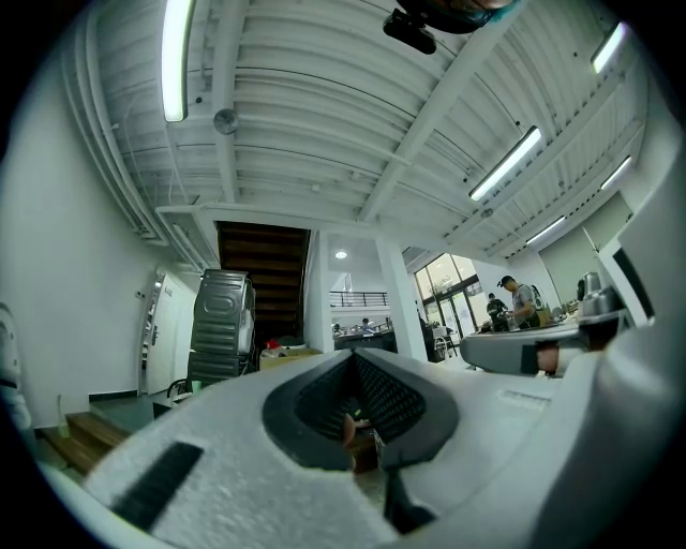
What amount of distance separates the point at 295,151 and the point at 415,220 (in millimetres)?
1925

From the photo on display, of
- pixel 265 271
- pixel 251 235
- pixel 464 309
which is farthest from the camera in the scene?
pixel 464 309

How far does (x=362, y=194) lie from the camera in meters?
1.896

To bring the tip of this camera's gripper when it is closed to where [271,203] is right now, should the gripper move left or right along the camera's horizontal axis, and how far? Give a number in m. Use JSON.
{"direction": "left", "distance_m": 0.892}

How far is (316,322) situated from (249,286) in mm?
854

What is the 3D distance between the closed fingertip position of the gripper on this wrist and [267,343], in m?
1.600

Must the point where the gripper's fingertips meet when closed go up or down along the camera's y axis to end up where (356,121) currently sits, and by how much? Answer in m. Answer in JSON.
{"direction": "up", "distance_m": 1.379}

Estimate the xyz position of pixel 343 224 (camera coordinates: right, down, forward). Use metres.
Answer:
(-0.048, -0.605, 1.993)

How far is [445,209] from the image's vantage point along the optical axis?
2.191m

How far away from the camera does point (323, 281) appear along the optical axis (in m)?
1.768

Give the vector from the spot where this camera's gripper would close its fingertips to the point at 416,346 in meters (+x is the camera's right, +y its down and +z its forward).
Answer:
(0.717, 0.729, 1.432)

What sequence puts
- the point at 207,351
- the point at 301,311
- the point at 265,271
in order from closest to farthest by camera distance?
the point at 207,351 < the point at 265,271 < the point at 301,311

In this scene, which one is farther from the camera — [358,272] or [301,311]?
[358,272]

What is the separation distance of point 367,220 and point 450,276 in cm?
590.9

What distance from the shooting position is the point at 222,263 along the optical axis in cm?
200.0

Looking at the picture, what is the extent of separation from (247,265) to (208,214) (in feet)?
2.915

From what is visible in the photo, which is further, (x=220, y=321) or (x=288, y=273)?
(x=288, y=273)

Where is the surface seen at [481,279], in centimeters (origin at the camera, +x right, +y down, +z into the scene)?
(496.7, 25.1, 499.1)

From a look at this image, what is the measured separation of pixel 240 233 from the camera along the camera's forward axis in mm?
1923

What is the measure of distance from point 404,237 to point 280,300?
7.722 feet

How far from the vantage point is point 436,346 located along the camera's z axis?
200.7cm

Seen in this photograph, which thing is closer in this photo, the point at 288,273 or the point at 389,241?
the point at 389,241

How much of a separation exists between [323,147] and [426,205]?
1590 millimetres

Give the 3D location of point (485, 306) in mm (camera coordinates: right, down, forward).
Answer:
(5118, 1252, 4907)

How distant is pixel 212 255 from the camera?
2252 millimetres

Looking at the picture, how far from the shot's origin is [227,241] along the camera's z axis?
1.955m

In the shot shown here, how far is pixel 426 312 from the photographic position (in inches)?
278.53
